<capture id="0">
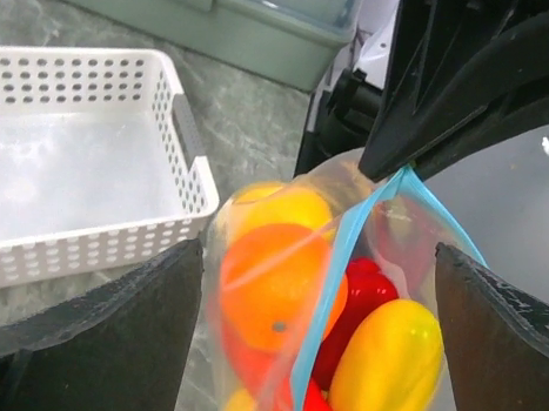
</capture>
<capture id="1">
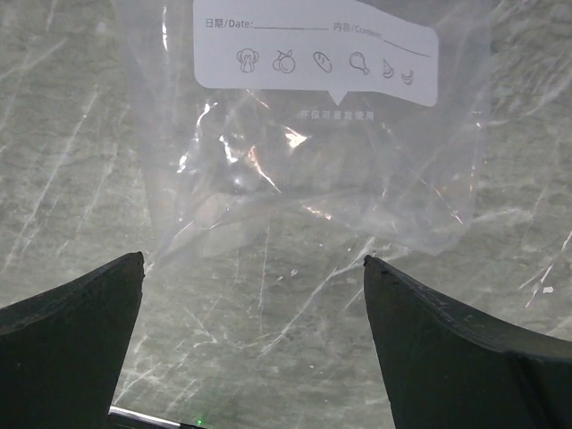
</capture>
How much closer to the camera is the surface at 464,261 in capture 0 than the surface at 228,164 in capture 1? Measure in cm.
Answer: 17.3
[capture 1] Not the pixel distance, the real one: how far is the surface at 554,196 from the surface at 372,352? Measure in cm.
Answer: 19.2
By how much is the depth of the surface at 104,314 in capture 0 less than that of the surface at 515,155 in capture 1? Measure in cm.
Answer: 18.5
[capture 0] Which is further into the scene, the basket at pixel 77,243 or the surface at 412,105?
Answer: basket at pixel 77,243
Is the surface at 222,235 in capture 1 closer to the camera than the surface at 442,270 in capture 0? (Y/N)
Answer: N.
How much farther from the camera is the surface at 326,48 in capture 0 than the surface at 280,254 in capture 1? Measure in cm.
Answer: 30.7
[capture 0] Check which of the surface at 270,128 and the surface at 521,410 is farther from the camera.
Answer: surface at 270,128
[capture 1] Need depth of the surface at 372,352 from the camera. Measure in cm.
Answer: 35.1
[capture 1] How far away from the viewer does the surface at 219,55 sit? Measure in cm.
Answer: 16.4
